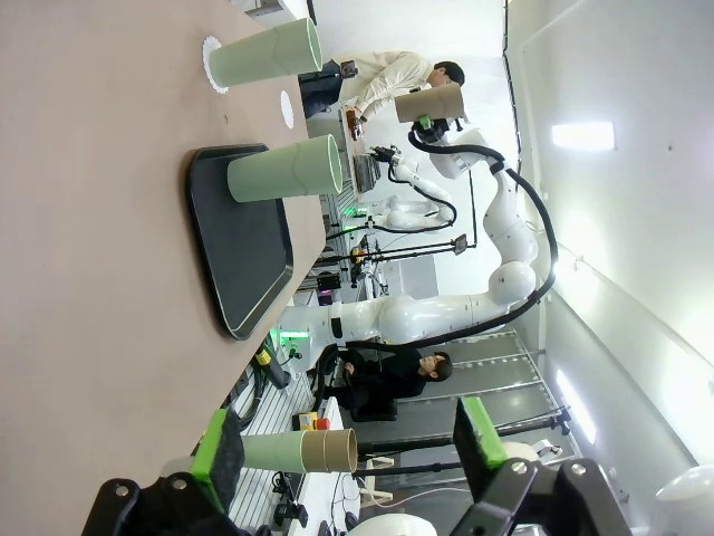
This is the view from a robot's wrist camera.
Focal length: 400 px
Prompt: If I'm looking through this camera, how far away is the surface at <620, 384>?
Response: 2.67 meters.

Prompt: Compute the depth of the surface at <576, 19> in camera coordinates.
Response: It's about 2.36 meters away.

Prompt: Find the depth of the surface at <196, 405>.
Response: Roughly 0.42 meters.

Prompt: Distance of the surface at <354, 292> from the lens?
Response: The camera is 2.71 meters from the surface at <354, 292>.

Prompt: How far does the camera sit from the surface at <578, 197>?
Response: Close to 3.06 meters.

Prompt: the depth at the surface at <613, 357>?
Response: That's 2.79 meters.

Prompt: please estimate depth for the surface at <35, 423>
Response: About 0.20 meters from the camera.

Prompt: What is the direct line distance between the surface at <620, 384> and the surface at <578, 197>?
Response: About 1.61 meters.

